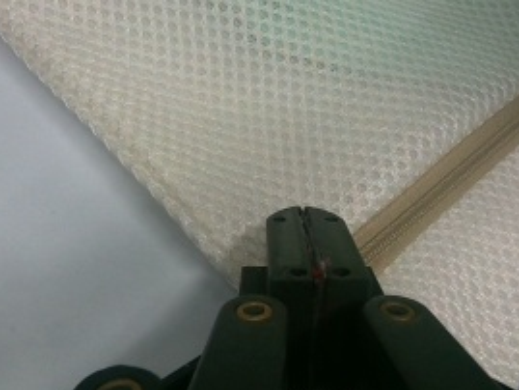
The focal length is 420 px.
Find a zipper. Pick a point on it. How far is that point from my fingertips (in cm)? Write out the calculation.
Where the fingertips would meet: at (298, 259), depth ≈ 11.4 cm
Zipper: at (394, 226), depth ≈ 10.5 cm
Ahead = object depth - fingertip depth = 10.5 - 11.4 = -0.9 cm
Right of the fingertips ≈ 2.3 cm
Down from the fingertips ≈ -0.9 cm
Total distance = sqrt(ahead^2 + right^2 + down^2) = sqrt((-0.9)^2 + 2.3^2 + (-0.9)^2) = 2.6 cm
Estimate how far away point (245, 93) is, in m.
0.14
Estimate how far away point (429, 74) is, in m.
0.14
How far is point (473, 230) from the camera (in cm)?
10.9
